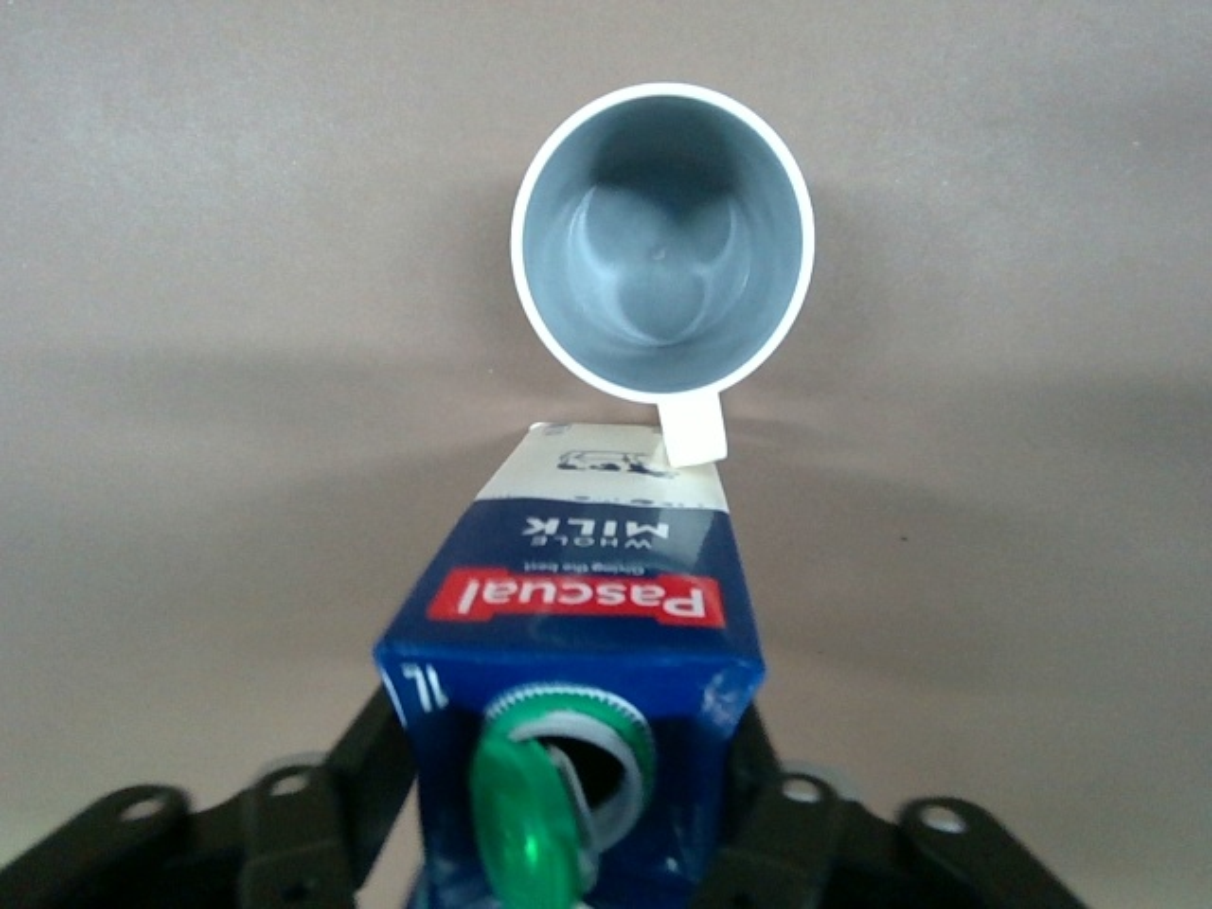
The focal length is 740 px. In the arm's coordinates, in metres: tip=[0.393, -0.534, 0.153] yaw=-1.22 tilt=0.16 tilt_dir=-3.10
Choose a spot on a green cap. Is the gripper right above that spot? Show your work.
Green cap: pixel (540, 837)
Spot straight below the gripper: (565, 740)
Offset right in the image ≈ 0.001 m
Offset up in the image ≈ 0.015 m (measured parallel to the ground, though from here the point appears below the landing spot)
Image right, in the arm's axes = (cos(yaw), sin(yaw)) = (cos(-1.22), sin(-1.22)) = (0.344, -0.939)
Image up, in the arm's axes = (-sin(yaw), cos(yaw)) = (0.939, 0.344)
Move = offset right · image right + offset up · image up = 0.001 · (0.344, -0.939) + 0.015 · (0.939, 0.344) = (0.014, 0.004) m
Target = tip + move = (0.393, -0.534) + (0.014, 0.004) = (0.407, -0.530) m
Length of the move = √(0.014² + 0.004²) = 0.015 m
Lined up (within 0.02 m)? 0.015 < 0.02, so yes
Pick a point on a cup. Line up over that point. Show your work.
Cup: pixel (663, 245)
Spot straight below the gripper: (565, 740)
Offset right in the image ≈ 0.024 m
Offset up in the image ≈ 0.113 m
Image right, in the arm's axes = (cos(yaw), sin(yaw)) = (cos(-1.22), sin(-1.22)) = (0.344, -0.939)
Image up, in the arm's axes = (-sin(yaw), cos(yaw)) = (0.939, 0.344)
Move = offset right · image right + offset up · image up = 0.024 · (0.344, -0.939) + 0.113 · (0.939, 0.344) = (0.114, 0.016) m
Target = tip + move = (0.393, -0.534) + (0.114, 0.016) = (0.507, -0.518) m
Length of the move = √(0.114² + 0.016²) = 0.115 m
Already lined up (within 0.02 m)? 0.115 ≥ 0.02, so no
